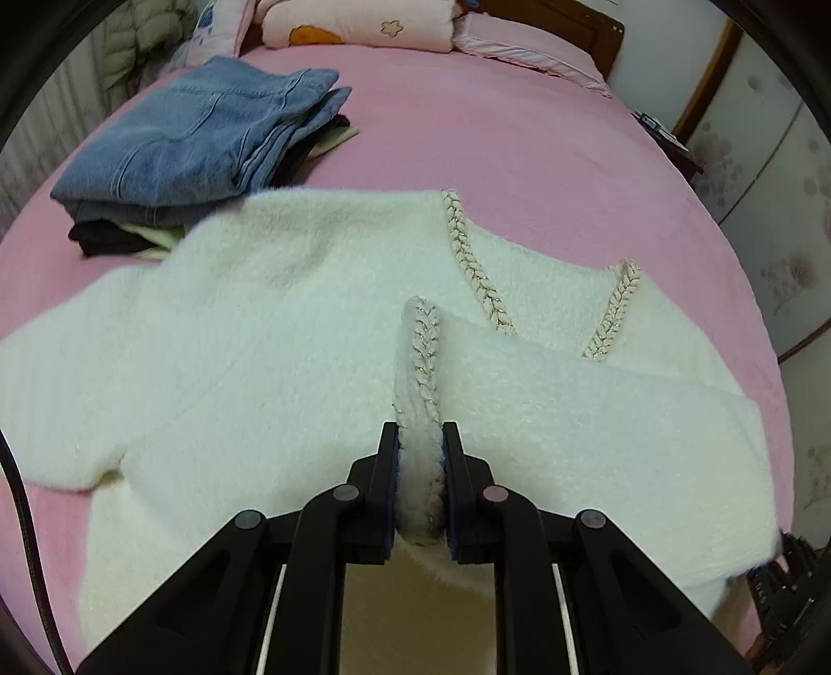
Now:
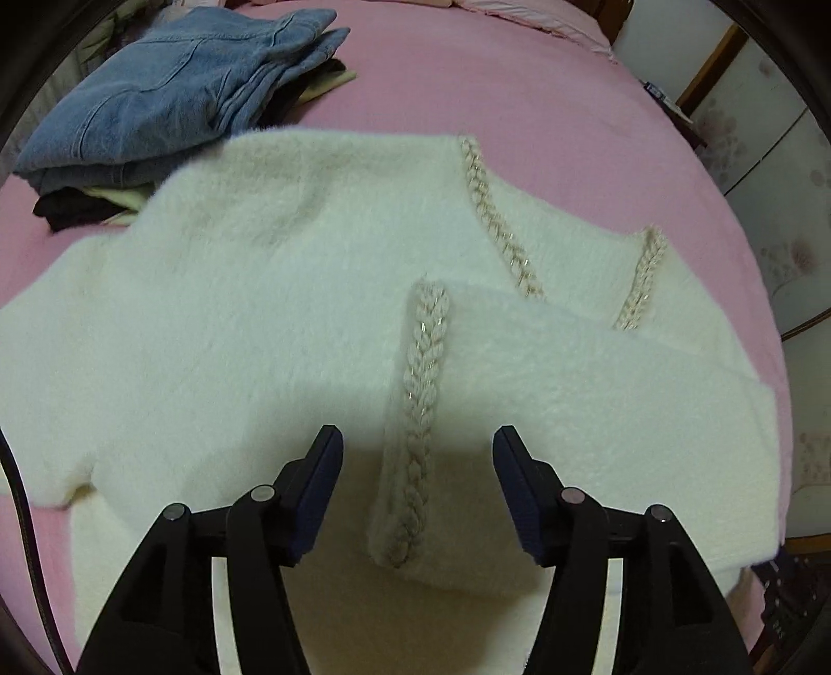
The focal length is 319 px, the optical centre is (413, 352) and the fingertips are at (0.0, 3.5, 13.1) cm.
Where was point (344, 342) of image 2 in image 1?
[339, 365]
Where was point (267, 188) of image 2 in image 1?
[281, 239]
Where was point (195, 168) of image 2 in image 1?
[221, 219]
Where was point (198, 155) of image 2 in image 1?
[223, 208]
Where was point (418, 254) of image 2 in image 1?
[403, 295]
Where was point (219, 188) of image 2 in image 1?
[241, 238]
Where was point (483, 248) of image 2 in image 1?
[460, 289]
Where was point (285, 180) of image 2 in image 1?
[295, 233]
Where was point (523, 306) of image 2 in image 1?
[494, 335]
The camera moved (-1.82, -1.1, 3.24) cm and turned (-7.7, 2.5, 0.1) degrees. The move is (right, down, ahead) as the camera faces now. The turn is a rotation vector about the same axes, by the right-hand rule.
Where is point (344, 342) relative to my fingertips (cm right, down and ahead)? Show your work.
In image 1: (339, 365)
Lens distortion: small
Without the rotation = (339, 365) rotated by (7.7, -2.5, -0.1) degrees = (324, 322)
Parallax in x = 324 − 344 = -20 px
Pixels from centre = 324 − 413 = -89 px
Depth = (focal length × move right − pixels from centre × move ahead) / parallax = (319 × (-1.82) − (-89) × 3.24) / (-20) = (-580.58 − (-288.36)) / (-20) = -292.22 / (-20) = 14.6 cm
Right of the camera = (x − centre x) × depth / focal length = (344 − 413) × 14.6 / 319 = -3.2 cm
Down from the camera = (y − centre y) × depth / focal length = (342 − 352) × 14.6 / 319 = -0.5 cm
Offset = (right, down, depth) − fingertips = (-3.2, -0.5, 14.6) − (0.0, 3.5, 13.1) = (-3.2, -4.0, 1.5) cm
Is that point where the fingertips would close? no
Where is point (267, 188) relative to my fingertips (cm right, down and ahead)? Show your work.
In image 1: (281, 239)
Lens distortion: too large to triangulate
Depth by eye ≈ 15.3 cm
Right of the camera ≈ -8.5 cm
Down from the camera ≈ -9.5 cm
Offset = (right, down, depth) − fingertips = (-8.5, -9.5, 15.3) − (0.0, 3.5, 13.1) = (-8.5, -13.0, 2.2) cm
Is that point where the fingertips would close? no
